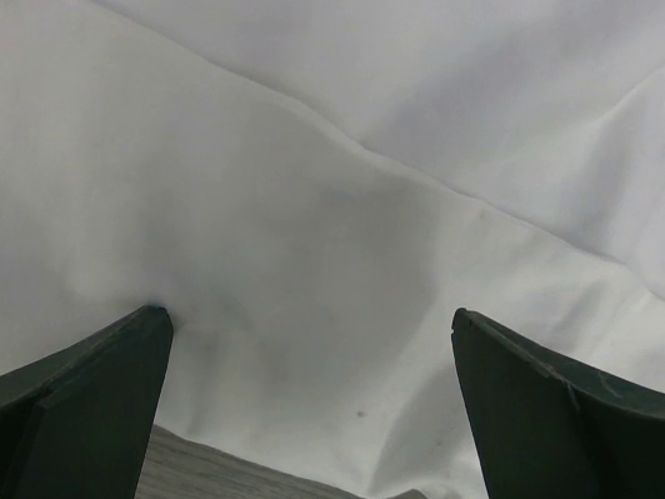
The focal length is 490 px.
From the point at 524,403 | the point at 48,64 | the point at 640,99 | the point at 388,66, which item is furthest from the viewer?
the point at 640,99

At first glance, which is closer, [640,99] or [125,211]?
[125,211]

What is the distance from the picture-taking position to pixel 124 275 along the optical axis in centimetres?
14.5

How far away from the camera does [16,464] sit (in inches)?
2.83

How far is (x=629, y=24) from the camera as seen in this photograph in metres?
0.168

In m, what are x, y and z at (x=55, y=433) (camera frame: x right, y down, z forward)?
(-0.048, 0.032, 0.083)

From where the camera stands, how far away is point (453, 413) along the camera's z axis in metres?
0.179

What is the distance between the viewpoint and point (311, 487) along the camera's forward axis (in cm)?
17.3

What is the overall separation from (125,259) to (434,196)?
99 mm

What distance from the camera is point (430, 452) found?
18.1cm

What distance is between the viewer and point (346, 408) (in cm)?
17.0

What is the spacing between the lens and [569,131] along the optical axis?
0.557 ft

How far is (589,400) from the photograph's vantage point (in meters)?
0.079

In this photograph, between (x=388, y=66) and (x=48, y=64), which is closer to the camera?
(x=48, y=64)

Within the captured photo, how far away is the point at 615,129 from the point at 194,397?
6.70 inches

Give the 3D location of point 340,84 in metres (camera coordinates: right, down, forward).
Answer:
(0.002, -0.050, 0.150)

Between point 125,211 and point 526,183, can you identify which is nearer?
point 125,211

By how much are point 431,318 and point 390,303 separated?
1.7 centimetres

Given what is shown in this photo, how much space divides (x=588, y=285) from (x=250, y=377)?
0.127 meters

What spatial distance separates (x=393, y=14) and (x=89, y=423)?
0.447ft

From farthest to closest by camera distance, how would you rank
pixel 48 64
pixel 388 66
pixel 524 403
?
pixel 388 66
pixel 48 64
pixel 524 403

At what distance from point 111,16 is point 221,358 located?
0.340ft

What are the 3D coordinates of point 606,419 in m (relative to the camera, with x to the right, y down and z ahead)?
(0.041, 0.025, 0.072)
